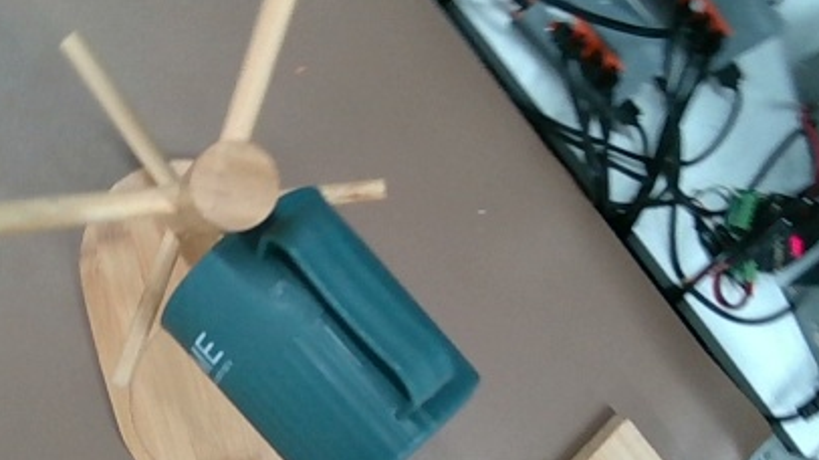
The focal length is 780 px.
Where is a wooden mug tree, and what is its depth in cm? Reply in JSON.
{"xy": [176, 440], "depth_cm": 49.7}
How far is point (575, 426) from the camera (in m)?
0.580
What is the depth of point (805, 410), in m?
0.624
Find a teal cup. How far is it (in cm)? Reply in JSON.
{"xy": [291, 315], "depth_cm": 26.0}
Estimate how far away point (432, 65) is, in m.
0.519
